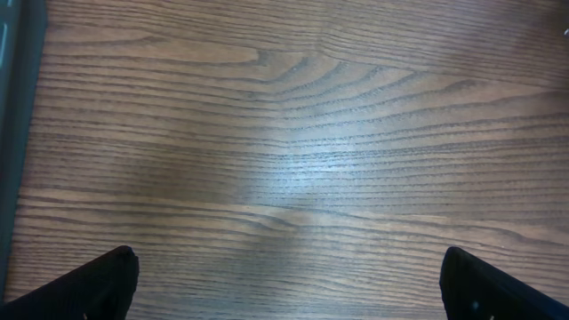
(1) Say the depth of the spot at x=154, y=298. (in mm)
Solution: 211
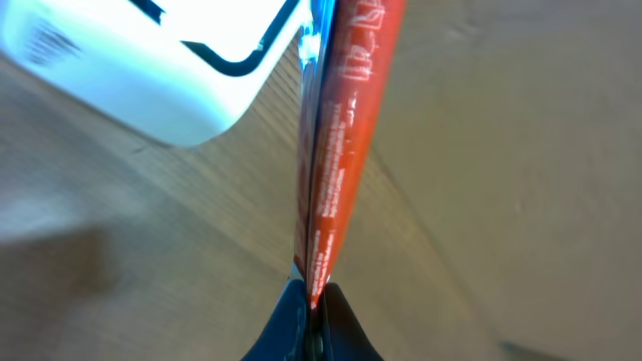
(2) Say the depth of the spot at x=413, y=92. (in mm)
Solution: 272
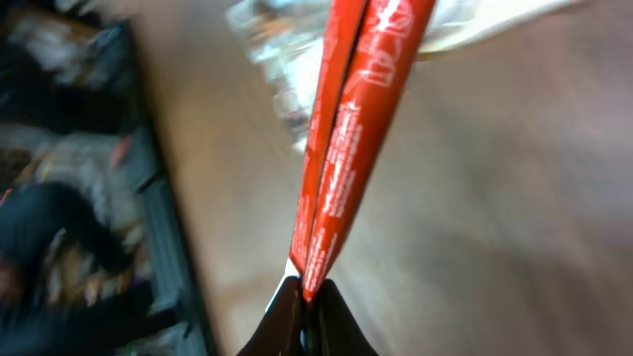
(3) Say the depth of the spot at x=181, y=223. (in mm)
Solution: 374
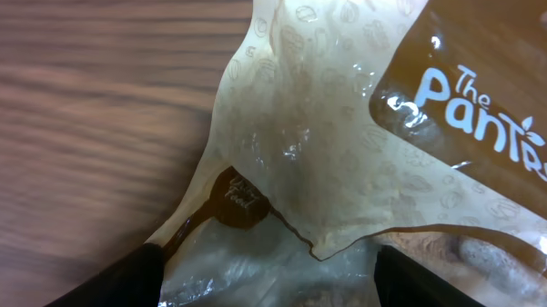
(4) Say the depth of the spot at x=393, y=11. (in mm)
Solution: 101
